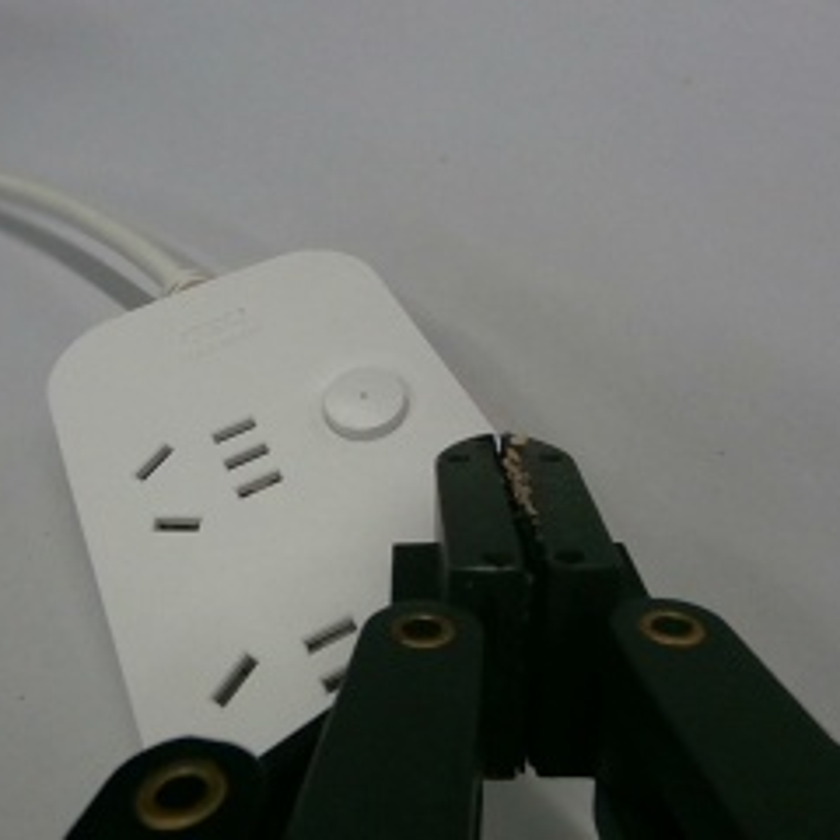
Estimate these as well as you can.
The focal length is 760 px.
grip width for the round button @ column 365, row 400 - 1.4 centimetres
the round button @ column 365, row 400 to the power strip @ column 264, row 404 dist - 1.8 centimetres
